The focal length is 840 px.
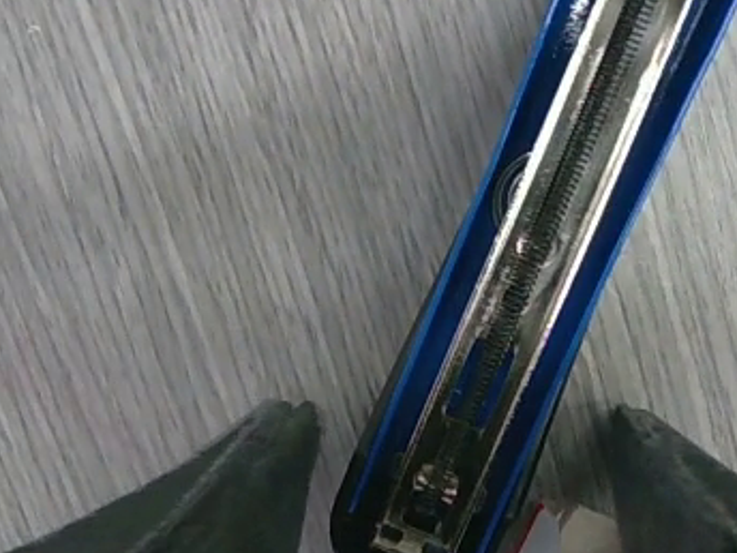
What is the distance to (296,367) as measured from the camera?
156 mm

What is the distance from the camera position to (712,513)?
3.47 inches

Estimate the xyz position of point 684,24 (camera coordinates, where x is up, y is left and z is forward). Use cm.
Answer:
(3.8, -4.8, 12.4)

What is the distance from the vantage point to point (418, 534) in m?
0.135

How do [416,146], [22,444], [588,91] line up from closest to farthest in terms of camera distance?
[588,91], [416,146], [22,444]

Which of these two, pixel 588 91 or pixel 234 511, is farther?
pixel 588 91

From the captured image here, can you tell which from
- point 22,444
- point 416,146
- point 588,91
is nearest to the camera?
point 588,91

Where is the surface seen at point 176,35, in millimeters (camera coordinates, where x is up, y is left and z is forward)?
(41, 33, 152)

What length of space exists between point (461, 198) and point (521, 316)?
0.028 m

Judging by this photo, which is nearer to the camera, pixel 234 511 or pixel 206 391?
pixel 234 511

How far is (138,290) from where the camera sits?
160 millimetres

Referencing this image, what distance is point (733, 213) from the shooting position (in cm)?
13.9

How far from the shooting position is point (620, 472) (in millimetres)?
134

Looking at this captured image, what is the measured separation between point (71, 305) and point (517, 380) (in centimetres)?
8.5

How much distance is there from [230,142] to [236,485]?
6.9cm

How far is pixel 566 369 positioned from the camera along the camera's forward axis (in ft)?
0.427

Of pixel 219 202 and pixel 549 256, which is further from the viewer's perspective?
pixel 219 202

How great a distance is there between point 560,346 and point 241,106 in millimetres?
70

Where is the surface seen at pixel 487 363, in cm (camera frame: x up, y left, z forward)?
(-1.4, -1.9, 13.0)

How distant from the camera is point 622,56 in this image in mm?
125

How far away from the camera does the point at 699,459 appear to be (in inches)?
4.24

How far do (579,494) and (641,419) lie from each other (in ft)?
0.084

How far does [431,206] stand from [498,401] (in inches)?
1.49
